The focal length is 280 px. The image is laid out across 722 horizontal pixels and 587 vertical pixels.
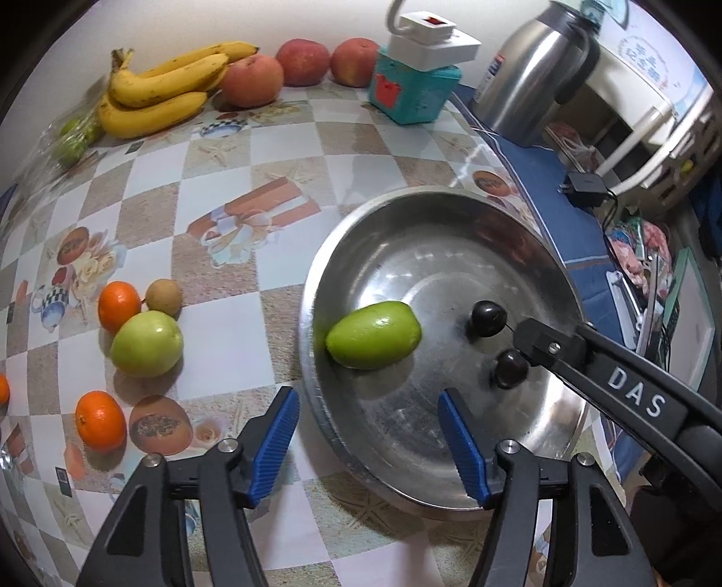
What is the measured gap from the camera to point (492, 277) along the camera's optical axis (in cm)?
21.9

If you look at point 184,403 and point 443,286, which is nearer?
point 184,403

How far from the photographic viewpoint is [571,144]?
366mm

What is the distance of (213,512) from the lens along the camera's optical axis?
47 millimetres

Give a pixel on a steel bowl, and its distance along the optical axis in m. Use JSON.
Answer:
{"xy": [428, 216], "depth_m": 0.203}

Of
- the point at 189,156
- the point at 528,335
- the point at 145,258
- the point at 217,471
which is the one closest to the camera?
the point at 217,471

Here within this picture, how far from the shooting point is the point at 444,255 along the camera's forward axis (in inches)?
8.40

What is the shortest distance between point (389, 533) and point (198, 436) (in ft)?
0.450

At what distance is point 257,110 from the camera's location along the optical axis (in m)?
0.230

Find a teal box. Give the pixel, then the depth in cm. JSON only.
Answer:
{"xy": [413, 97], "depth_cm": 22.5}

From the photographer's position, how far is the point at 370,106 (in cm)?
26.8

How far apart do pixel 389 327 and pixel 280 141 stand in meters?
0.211

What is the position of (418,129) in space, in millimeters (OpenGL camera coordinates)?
(62, 223, -269)

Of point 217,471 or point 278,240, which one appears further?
point 278,240

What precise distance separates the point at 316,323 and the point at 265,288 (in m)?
0.055

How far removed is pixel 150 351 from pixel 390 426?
0.150 m

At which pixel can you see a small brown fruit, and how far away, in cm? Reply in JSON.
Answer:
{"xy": [163, 296], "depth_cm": 13.9}

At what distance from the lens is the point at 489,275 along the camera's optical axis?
0.219 metres

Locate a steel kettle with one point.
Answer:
(532, 76)

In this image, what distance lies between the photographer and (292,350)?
0.552 ft

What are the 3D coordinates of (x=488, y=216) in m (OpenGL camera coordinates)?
(0.104, 0.086, -0.208)

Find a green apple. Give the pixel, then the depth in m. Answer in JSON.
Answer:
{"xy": [146, 345], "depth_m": 0.117}
